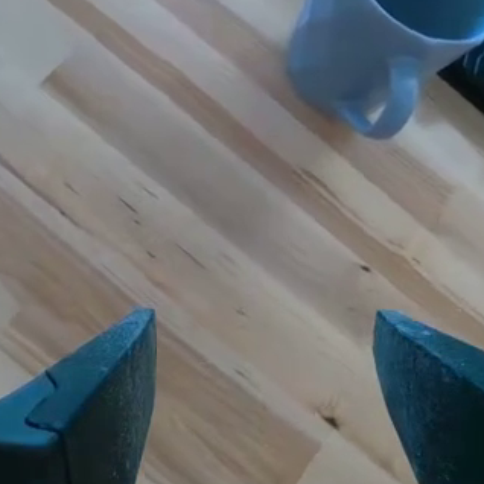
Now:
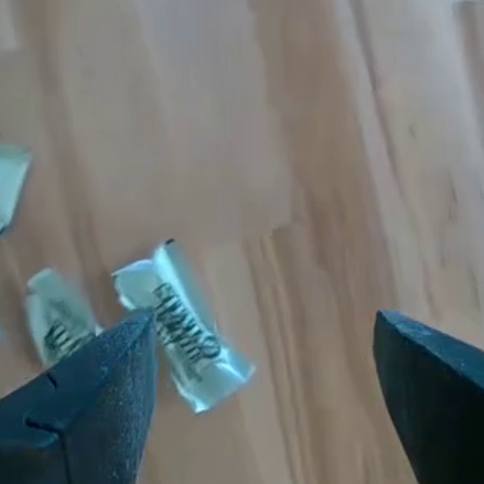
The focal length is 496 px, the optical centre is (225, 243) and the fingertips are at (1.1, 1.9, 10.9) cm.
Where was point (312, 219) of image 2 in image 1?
[34, 293]
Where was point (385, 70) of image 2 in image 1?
[21, 161]
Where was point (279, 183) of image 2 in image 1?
out of view
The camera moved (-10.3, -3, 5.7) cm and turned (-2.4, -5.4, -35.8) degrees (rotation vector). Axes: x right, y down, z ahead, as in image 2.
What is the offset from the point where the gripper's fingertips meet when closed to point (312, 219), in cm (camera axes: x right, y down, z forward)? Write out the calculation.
In image 1: (34, 293)
Lens distortion: small
With the camera's turn undone = (34, 293) rotated by (2.4, 5.4, 35.8) degrees = (96, 169)
Parallax in x = 96 − 312 = -216 px
Pixels from centre = 96 − 225 = -129 px
Depth = (focal length × move right − pixels from centre × move ahead) ÷ parallax = (496 × (-10.3) − (-129) × 5.7) ÷ (-216) = (-5108.8 − (-735.3)) ÷ (-216) = -4373.5 ÷ (-216) = 20.2 cm
Right of the camera = (x − centre x) × depth ÷ focal length = (312 − 225) × 20.2 ÷ 496 = 3.5 cm
Down from the camera = (y − centre y) × depth ÷ focal length = (219 − 243) × 20.2 ÷ 496 = -1.0 cm
From the fingertips = (right, down, depth) − fingertips = (3.5, -1.0, 20.2) − (1.1, 1.9, 10.9) = (2.4, -2.9, 9.3) cm
Would closing now pinch that exact spot? no
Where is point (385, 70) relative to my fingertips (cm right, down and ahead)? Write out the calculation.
In image 1: (21, 161)
Lens distortion: small
With the camera's turn undone = (21, 161) rotated by (2.4, 5.4, 35.8) degrees = (159, 55)
Parallax in x = 159 − 385 = -226 px
Pixels from centre = 159 − 225 = -66 px
Depth = (focal length × move right − pixels from centre × move ahead) ÷ parallax = (496 × (-10.3) − (-66) × 5.7) ÷ (-226) = (-5108.8 − (-376.2)) ÷ (-226) = -4732.6 ÷ (-226) = 20.9 cm
Right of the camera = (x − centre x) × depth ÷ focal length = (385 − 225) × 20.9 ÷ 496 = 6.7 cm
Down from the camera = (y − centre y) × depth ÷ focal length = (70 − 243) × 20.9 ÷ 496 = -7.3 cm
From the fingertips = (right, down, depth) − fingertips = (6.7, -7.3, 20.9) − (1.1, 1.9, 10.9) = (5.6, -9.2, 10.0) cm
Would closing now pinch that exact spot? no
